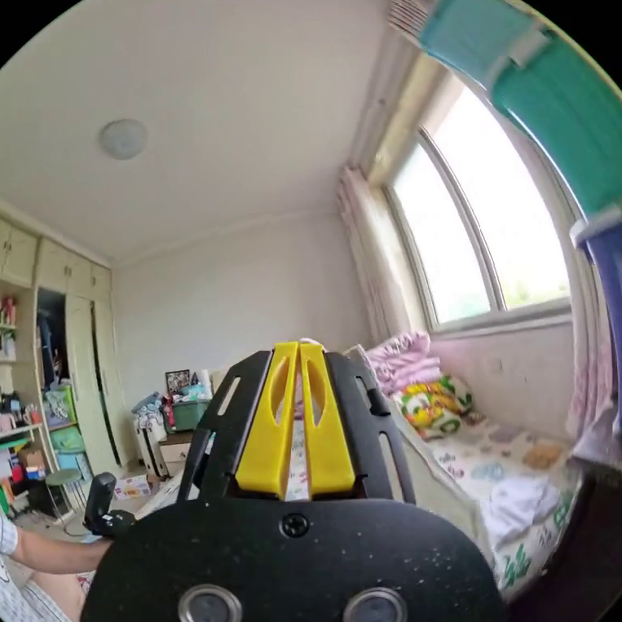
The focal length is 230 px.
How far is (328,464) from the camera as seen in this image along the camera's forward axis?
5.8cm

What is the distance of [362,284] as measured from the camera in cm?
321.6

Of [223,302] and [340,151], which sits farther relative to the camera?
[223,302]

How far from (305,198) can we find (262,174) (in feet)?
2.773

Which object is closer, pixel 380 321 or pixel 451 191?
pixel 451 191

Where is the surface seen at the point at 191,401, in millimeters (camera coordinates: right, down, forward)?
(-1517, 1111, 2513)

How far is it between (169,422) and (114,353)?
1.557 metres

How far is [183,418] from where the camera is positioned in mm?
2435

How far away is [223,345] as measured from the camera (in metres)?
3.103

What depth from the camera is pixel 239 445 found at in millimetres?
61

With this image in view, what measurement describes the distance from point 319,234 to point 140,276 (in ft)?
9.639

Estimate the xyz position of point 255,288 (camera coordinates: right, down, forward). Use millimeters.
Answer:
(-793, -342, 3265)

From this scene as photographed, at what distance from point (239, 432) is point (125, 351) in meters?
4.027

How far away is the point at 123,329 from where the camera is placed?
289.6 cm

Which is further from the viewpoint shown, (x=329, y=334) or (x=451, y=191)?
(x=329, y=334)

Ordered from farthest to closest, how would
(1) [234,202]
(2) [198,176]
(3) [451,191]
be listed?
1. (1) [234,202]
2. (2) [198,176]
3. (3) [451,191]

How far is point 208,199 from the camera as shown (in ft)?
8.811

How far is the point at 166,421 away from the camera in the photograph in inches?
93.47

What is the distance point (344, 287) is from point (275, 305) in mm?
1040

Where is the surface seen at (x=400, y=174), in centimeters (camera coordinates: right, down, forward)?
(104.8, -161.4, 237.9)

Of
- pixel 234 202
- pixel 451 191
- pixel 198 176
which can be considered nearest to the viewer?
pixel 451 191

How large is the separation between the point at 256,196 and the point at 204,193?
70.8 cm

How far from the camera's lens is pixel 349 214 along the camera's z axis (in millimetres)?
3107
